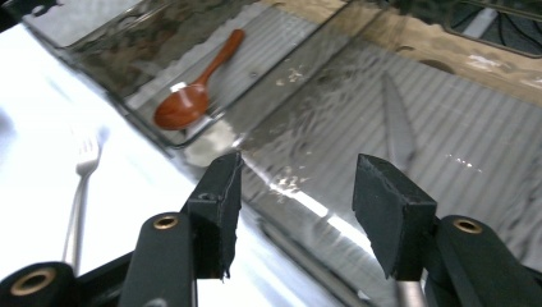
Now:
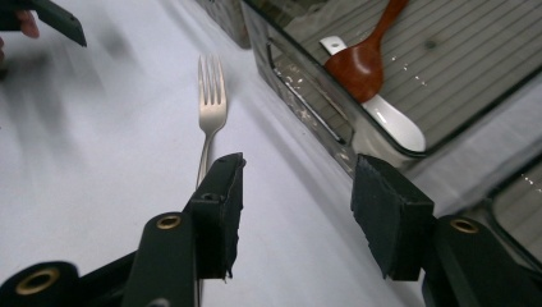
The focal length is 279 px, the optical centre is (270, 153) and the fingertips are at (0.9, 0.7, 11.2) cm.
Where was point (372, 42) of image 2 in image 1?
[200, 81]
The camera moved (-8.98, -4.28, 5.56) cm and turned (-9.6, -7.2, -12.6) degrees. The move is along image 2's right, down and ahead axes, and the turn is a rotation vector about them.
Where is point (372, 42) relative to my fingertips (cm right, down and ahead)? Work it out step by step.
Same point in image 1: (200, 81)
Lens distortion: small
With the camera's turn undone = (200, 81) rotated by (9.6, 7.2, 12.6) degrees = (256, 20)
Parallax in x = 256 − 372 = -116 px
Pixels from centre = 256 − 270 = -14 px
Depth = (focal length × move right − pixels from centre × move ahead) / parallax = (279 × (-8.98) − (-14) × 5.56) / (-116) = (-2505.42 − (-77.84)) / (-116) = -2427.58 / (-116) = 20.9 cm
Right of the camera = (x − centre x) × depth / focal length = (372 − 270) × 20.9 / 279 = 7.6 cm
Down from the camera = (y − centre y) × depth / focal length = (42 − 153) × 20.9 / 279 = -8.3 cm
From the fingertips = (right, down, depth) − fingertips = (7.6, -8.3, 20.9) − (0.9, 0.7, 11.2) = (6.7, -9.0, 9.7) cm
Would closing now pinch that exact spot? no
